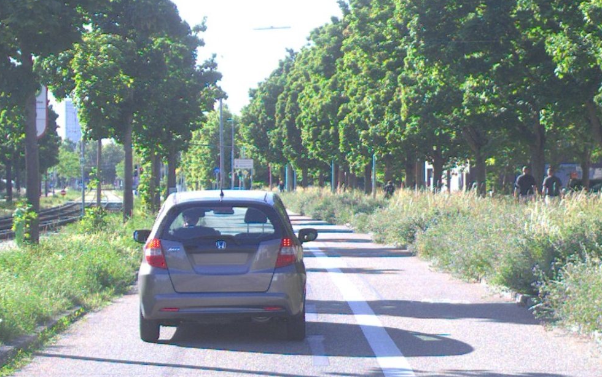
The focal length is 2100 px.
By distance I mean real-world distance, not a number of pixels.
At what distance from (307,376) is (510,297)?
11.3 meters

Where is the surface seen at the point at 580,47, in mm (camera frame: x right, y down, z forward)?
(7367, -3687, 55452)

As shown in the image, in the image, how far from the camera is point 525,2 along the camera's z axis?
63.8 metres

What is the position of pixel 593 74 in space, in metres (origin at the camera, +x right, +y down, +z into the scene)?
(8.92, -3.45, 64.32)

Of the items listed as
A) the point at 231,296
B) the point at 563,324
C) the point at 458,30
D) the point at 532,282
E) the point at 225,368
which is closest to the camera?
the point at 225,368

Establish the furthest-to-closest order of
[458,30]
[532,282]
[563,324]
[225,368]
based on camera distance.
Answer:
[458,30] → [532,282] → [563,324] → [225,368]

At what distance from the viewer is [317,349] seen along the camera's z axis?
20.1m

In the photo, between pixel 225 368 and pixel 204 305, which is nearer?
pixel 225 368

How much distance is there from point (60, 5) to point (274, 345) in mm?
11623

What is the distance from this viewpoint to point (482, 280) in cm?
3273

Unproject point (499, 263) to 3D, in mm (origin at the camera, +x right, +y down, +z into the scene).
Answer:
(2983, 1123, 31576)

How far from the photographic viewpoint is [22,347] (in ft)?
63.1

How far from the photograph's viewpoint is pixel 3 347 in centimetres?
1861

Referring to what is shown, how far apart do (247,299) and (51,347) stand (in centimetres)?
193

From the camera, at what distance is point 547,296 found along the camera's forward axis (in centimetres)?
2333

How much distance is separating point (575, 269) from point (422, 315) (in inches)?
73.0

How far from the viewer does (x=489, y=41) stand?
63.6 m

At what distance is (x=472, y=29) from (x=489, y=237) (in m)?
30.0

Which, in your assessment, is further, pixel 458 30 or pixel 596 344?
pixel 458 30

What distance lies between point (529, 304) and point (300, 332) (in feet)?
16.6

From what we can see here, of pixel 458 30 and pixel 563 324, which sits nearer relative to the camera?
pixel 563 324

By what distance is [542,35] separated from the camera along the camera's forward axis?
6893 cm

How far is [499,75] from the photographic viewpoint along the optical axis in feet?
224
